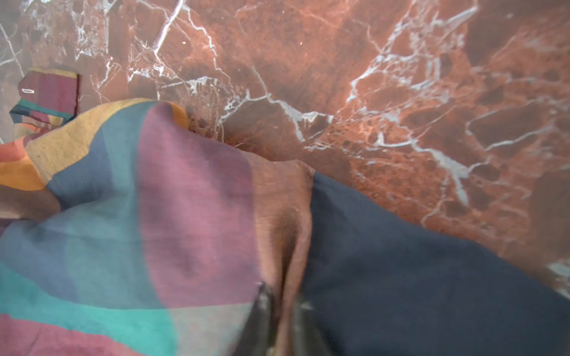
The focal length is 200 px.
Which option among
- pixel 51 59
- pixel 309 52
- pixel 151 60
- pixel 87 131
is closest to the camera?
pixel 309 52

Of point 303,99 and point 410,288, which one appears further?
point 303,99

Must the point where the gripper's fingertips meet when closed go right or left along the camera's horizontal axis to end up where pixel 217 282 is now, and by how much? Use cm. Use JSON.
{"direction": "left", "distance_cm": 2.7}

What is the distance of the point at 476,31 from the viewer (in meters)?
0.095

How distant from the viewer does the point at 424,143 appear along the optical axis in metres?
0.104

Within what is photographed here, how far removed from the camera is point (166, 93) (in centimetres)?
16.8

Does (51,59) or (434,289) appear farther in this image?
(51,59)

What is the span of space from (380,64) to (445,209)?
0.079m

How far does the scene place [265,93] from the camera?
135 mm

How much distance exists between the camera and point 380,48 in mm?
110

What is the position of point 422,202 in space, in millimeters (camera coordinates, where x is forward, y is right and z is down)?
(105, 76, 11)

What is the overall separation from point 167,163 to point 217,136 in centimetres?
5.6

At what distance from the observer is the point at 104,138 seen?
12.4 centimetres

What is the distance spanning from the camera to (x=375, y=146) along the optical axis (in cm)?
11.2

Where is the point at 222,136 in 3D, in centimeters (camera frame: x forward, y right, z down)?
(14.9, -4.1, -3.0)

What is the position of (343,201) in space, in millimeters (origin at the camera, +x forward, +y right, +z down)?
(114, 37, 12)

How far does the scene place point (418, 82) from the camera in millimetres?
104

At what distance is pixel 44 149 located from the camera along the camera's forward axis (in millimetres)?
169

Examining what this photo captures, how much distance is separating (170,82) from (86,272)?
135 mm

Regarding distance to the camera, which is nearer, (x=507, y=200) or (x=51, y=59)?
(x=507, y=200)

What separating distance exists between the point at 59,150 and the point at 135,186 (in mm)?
121

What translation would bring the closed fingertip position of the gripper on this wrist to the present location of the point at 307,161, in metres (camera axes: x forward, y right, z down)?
(0.032, 0.020, -0.061)

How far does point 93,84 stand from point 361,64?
0.253 m

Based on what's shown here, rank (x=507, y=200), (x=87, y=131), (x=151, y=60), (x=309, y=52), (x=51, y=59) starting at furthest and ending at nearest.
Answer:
(x=51, y=59), (x=151, y=60), (x=87, y=131), (x=309, y=52), (x=507, y=200)

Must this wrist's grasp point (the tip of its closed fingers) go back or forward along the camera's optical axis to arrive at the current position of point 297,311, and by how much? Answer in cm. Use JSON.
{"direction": "back", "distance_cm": 2.0}

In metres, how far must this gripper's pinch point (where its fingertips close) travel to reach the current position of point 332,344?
0.043
